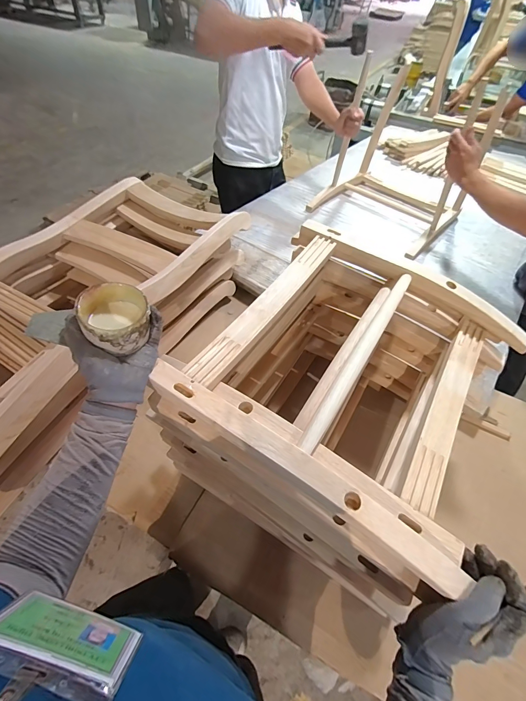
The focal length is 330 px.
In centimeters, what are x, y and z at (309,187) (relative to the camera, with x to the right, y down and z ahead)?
(21.3, -75.1, 152.4)

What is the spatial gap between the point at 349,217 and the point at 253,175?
1.536 ft

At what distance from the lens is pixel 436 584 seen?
1.111 feet

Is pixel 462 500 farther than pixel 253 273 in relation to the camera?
No

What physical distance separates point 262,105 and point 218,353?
4.293 feet

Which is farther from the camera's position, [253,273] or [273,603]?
[253,273]

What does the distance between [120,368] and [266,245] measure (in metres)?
0.841

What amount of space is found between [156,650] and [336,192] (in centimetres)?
155.3

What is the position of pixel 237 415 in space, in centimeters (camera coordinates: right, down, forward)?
(-3.1, 7.9, 40.2)

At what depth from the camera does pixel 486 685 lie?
1.799 ft

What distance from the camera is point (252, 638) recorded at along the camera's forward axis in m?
1.140

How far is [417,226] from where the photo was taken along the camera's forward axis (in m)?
1.338

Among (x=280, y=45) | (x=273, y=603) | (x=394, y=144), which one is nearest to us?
(x=273, y=603)

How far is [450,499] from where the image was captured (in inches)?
29.03

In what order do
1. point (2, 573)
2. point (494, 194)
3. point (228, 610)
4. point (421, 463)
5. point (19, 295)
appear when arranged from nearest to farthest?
point (2, 573) < point (421, 463) < point (19, 295) < point (494, 194) < point (228, 610)

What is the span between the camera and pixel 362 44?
3.323 ft

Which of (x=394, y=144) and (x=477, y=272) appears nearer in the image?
(x=477, y=272)

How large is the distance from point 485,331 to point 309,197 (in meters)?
1.068

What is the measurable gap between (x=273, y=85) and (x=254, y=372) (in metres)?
1.252

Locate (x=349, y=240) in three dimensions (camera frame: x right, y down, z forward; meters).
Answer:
(0.317, -0.404, 1.218)

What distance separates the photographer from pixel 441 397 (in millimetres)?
499

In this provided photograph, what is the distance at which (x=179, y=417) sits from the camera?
0.461 metres

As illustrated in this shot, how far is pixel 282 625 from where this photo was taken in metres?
0.568
